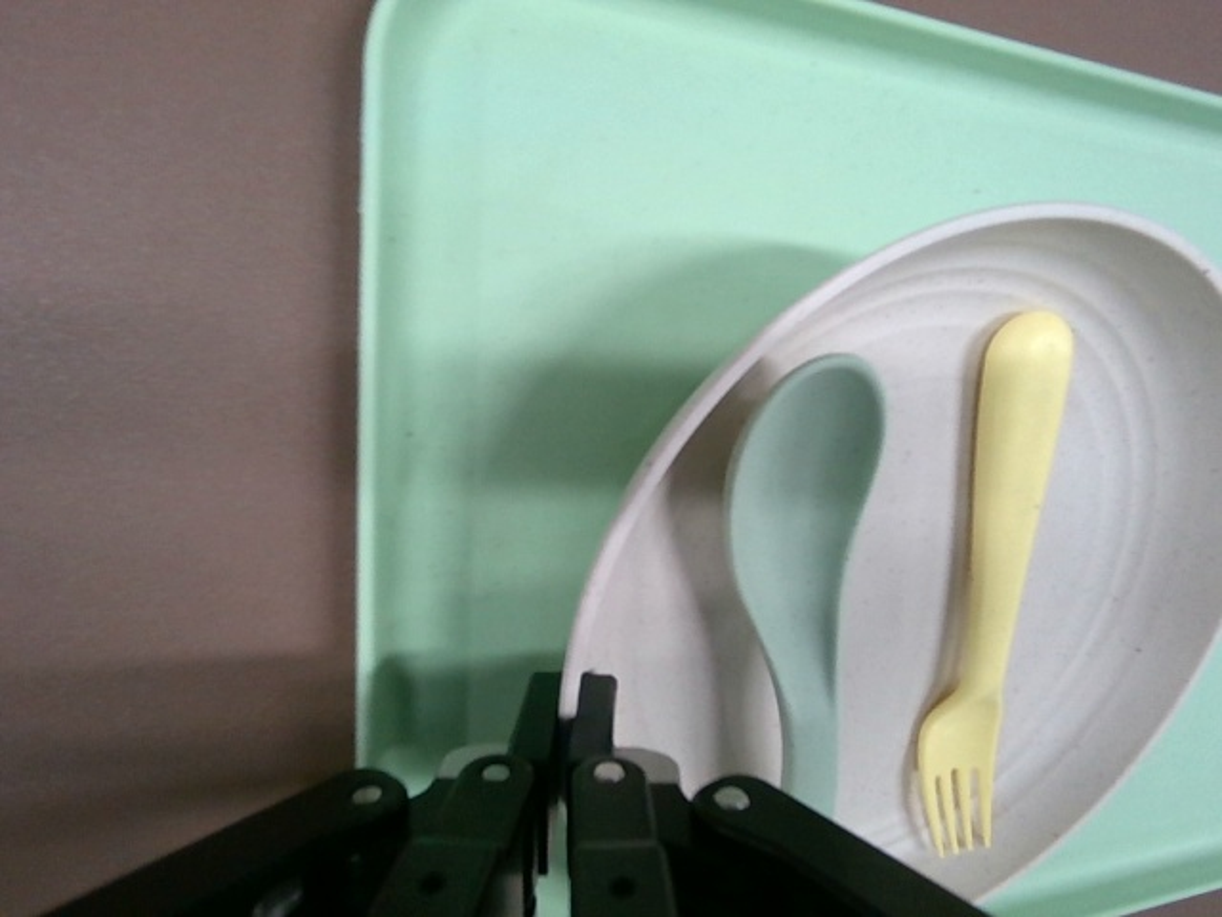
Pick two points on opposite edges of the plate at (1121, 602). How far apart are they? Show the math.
Real span ≈ 14.9 cm
Edges: (840, 768), (1057, 203)
Span in pixels = √((1057 − 840)² + (768 − 203)²) = 605 px
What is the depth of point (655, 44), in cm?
16.6
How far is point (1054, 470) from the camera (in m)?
0.193
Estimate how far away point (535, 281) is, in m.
0.163
